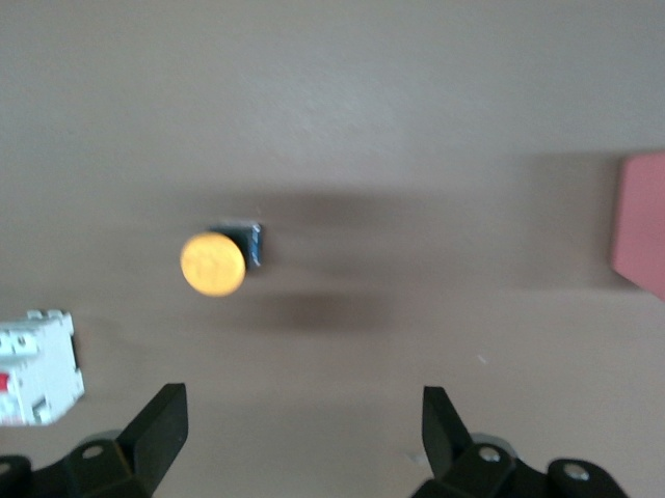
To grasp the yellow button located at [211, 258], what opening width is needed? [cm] That'd be about 3.9cm.
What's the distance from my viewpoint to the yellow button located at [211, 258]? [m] 0.246m or so.
